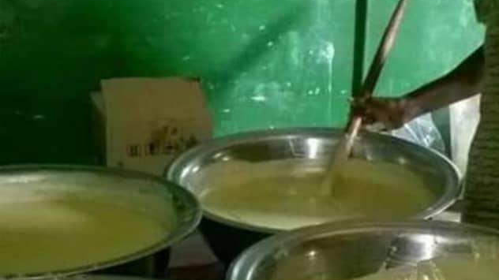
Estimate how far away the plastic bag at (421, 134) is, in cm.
251.0
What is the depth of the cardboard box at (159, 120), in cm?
205.9
